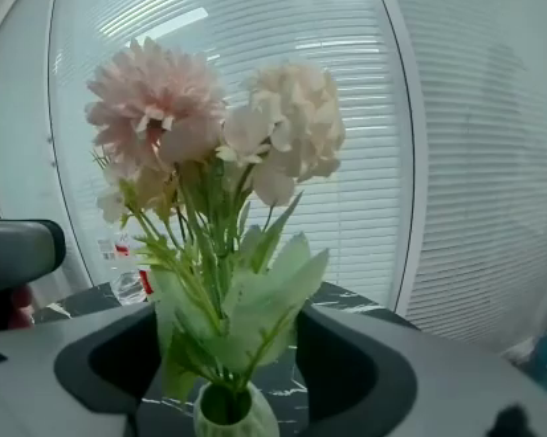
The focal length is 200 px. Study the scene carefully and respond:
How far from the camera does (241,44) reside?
0.359 metres

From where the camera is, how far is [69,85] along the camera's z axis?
0.375 m

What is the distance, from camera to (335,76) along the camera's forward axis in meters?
0.373

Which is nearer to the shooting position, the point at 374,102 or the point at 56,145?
the point at 374,102

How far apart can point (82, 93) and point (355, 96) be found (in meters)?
0.799

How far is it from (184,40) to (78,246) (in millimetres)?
842

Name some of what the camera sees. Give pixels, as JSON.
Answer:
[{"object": "small pale green vase", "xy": [236, 431]}]

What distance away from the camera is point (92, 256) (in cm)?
58.4

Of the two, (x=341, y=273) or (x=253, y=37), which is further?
(x=341, y=273)

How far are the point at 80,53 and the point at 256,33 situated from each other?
2.015ft

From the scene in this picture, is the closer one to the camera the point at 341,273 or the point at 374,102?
the point at 374,102

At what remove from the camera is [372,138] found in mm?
412

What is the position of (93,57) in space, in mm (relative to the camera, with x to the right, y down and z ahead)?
(-539, -516, 351)

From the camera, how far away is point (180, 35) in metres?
0.348

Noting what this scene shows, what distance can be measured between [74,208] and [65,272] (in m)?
0.382

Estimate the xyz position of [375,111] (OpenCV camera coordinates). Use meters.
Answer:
(0.228, -0.222, 0.392)

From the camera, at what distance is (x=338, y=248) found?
1.648 feet

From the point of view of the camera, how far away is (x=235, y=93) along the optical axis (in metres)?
0.398
